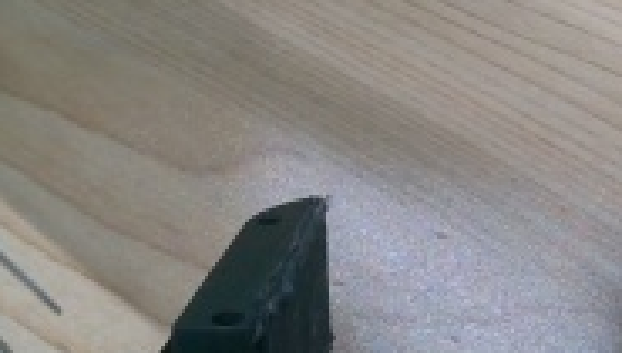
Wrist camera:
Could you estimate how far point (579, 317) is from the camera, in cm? Depth: 10.4 centimeters.
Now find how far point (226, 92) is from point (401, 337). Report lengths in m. Just about 0.057 meters.
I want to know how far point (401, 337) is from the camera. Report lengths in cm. Estimated at 10.7 centimeters.
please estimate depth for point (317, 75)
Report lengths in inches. 5.4 inches or so.
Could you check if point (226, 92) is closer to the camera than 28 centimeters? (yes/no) yes
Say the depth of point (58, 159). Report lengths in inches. That's 5.3 inches.
